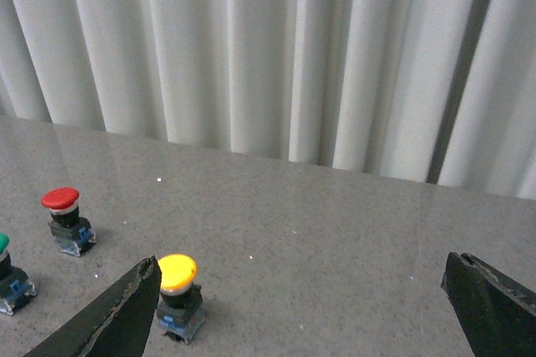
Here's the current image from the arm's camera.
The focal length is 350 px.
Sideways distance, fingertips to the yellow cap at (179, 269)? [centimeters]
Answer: left: 7.9 cm
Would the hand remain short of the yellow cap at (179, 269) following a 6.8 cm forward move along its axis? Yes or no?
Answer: yes
